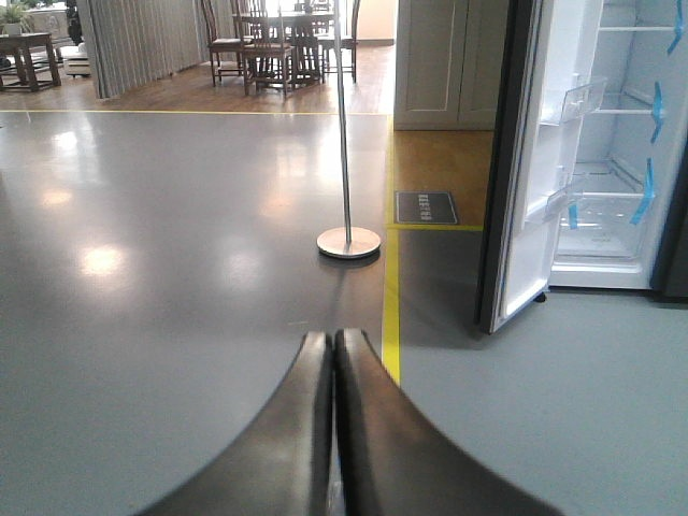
Give me the depth of pixel (628, 418). Use feet. Tell me briefly.
Answer:
The camera sees pixel (628, 418) at a depth of 4.3 ft.
Estimate depth: pixel (681, 122). Use feet. Tell me briefly.
Answer:
In this image, the depth of pixel (681, 122) is roughly 5.2 ft.
What depth does the camera see pixel (102, 190) at in feet? Tell me briefly.
Answer:
The distance from the camera to pixel (102, 190) is 9.8 ft.
Please tell me the depth of pixel (674, 96) as seen from the camera. Use feet. Tell me briefly.
Answer:
The distance from the camera to pixel (674, 96) is 5.3 ft.
Say the depth of pixel (249, 383). Use feet. Tell me briefly.
Answer:
The camera is separated from pixel (249, 383) by 4.8 ft.
How much greater is the camera distance to pixel (324, 190) than to pixel (599, 371) in feet? Tell me briefly.
Answer:
Pixel (324, 190) is farther from the camera than pixel (599, 371) by 4.6 ft.
